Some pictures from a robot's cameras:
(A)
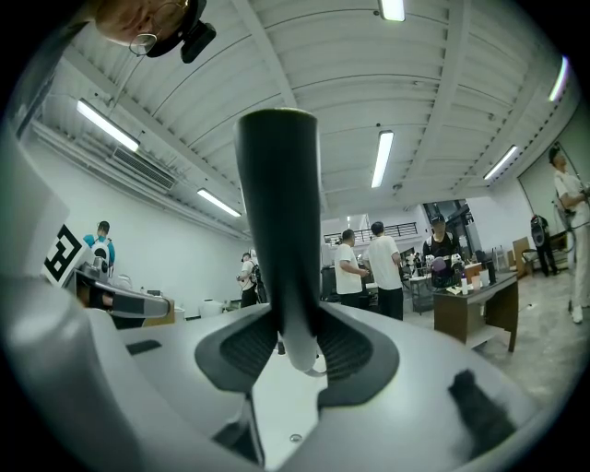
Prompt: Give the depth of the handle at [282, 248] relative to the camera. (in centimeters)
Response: About 6 cm.

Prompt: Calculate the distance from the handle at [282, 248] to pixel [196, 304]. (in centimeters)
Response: Around 442 cm, point to point.

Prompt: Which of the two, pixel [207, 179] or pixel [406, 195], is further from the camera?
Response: Pixel [406, 195] is more distant.

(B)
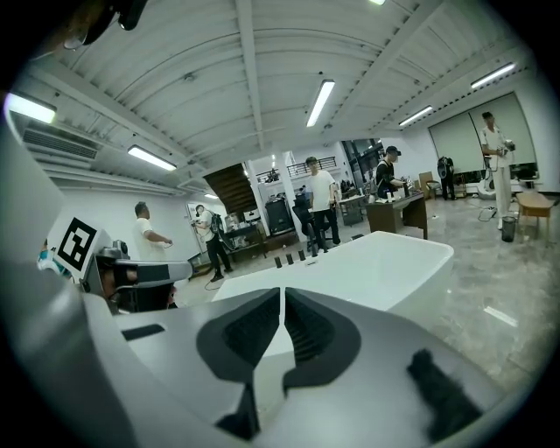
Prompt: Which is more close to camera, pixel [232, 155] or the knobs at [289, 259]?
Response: That's the knobs at [289, 259].

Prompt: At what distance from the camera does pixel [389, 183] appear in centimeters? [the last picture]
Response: 173 cm.

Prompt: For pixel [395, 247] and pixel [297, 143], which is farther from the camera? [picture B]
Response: The more distant is pixel [297, 143].

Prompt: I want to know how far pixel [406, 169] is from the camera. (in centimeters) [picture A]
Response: Somewhere near 232 cm.

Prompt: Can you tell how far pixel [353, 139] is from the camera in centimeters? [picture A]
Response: Looks like 182 cm.

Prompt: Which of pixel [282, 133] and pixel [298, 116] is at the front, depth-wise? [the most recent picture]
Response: That's pixel [298, 116].

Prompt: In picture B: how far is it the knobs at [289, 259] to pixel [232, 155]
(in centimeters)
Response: Close to 351 cm.

